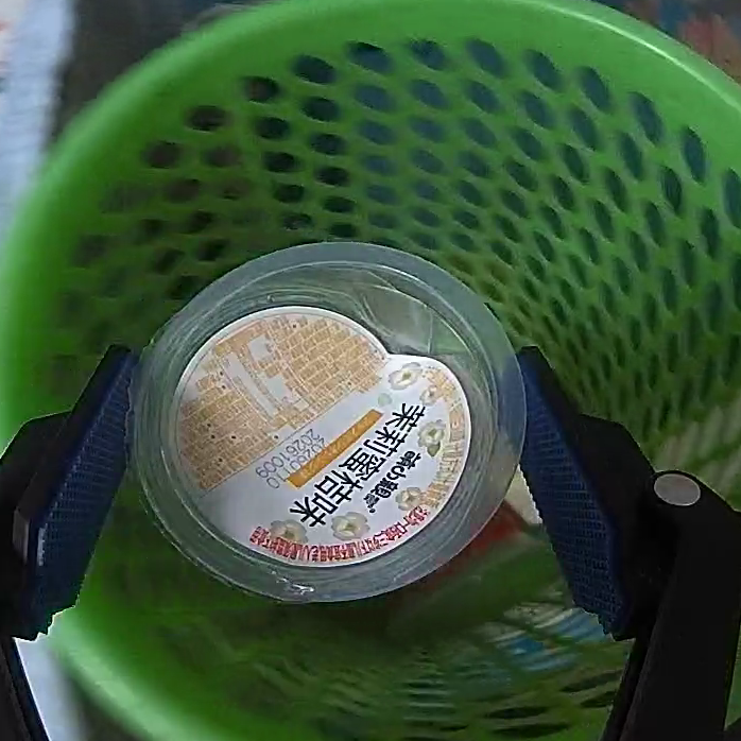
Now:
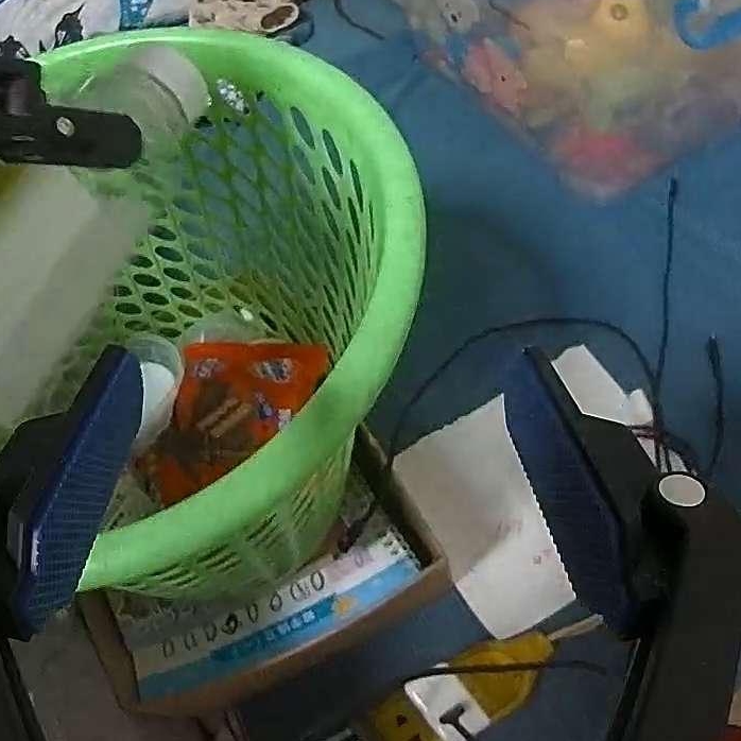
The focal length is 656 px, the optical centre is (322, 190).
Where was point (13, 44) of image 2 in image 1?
out of view
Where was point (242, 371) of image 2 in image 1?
hidden
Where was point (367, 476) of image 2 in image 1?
hidden
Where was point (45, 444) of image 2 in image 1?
on the gripper
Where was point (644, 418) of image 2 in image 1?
out of view
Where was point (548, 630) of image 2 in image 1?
hidden
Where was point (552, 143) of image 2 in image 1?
out of view
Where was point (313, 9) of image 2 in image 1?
out of view
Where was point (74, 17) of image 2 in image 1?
out of view
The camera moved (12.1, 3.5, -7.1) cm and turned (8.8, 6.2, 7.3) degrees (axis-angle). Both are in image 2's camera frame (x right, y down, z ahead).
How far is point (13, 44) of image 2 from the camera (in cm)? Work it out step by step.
In image 1: out of view, so can't triangulate
Depth ≈ 104.4 cm
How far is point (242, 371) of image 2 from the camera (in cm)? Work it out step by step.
In image 1: hidden, so can't triangulate
Depth ≈ 35.0 cm
